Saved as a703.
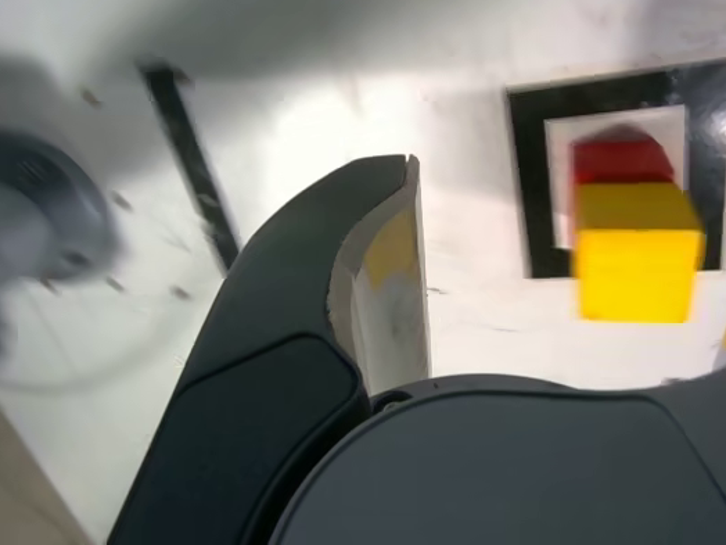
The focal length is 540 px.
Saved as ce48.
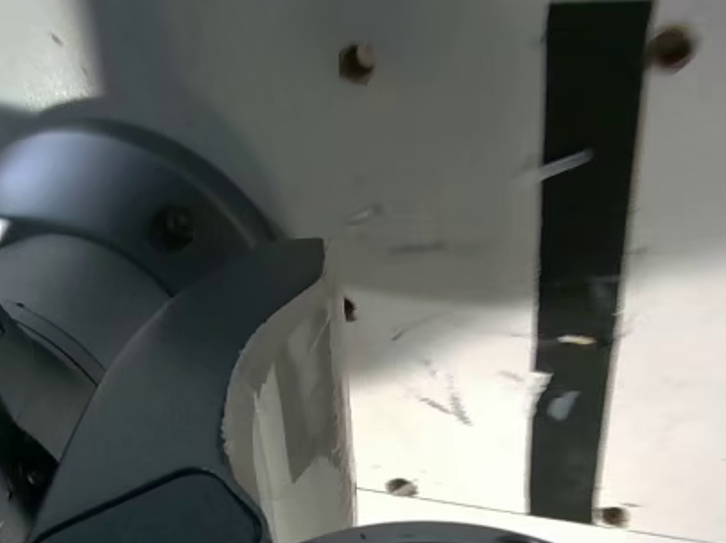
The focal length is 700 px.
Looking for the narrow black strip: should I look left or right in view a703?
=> left
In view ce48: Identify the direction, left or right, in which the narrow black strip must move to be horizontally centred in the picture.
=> left
